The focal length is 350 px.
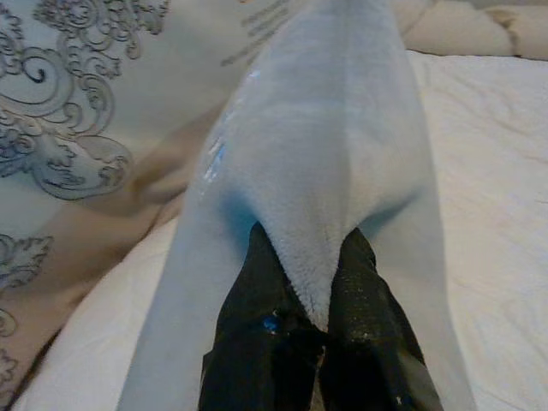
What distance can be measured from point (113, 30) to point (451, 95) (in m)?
0.655

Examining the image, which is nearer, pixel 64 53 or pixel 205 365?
pixel 205 365

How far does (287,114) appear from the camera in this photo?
0.109 metres

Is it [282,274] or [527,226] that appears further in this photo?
[527,226]

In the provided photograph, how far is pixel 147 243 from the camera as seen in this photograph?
41.9cm

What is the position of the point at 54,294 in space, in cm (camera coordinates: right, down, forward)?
(-21.6, 8.7, 34.8)

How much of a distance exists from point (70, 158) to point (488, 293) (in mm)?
428

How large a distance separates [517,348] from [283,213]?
1.121 feet

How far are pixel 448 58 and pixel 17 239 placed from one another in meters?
0.973

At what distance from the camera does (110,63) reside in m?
0.365

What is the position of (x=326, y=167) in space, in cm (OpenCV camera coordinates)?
(1.3, -0.9, 8.5)

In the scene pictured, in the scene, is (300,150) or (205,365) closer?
(205,365)

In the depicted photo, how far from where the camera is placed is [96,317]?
339 mm

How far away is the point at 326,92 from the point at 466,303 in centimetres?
30.7

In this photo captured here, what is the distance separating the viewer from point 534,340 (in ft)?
1.039

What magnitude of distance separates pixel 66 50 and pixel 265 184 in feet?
1.098

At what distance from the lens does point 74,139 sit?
0.336 meters

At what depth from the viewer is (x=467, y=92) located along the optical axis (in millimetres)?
744

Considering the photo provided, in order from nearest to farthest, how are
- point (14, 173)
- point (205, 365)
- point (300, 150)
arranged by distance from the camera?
point (205, 365), point (300, 150), point (14, 173)

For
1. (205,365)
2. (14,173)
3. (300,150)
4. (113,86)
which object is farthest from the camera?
(113,86)

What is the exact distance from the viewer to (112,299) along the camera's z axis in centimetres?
35.4

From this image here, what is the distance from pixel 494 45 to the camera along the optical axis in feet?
2.926

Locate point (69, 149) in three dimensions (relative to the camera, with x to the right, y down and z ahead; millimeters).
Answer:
(-189, -53, 326)
